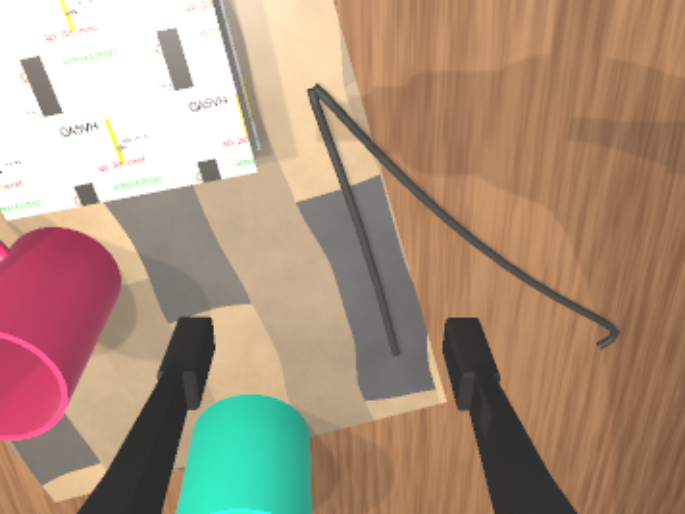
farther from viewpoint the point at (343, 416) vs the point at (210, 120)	the point at (343, 416)
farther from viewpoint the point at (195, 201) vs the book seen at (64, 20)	the point at (195, 201)
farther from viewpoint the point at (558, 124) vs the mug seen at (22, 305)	the point at (558, 124)
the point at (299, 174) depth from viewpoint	330mm
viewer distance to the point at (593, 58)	309mm
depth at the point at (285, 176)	330mm
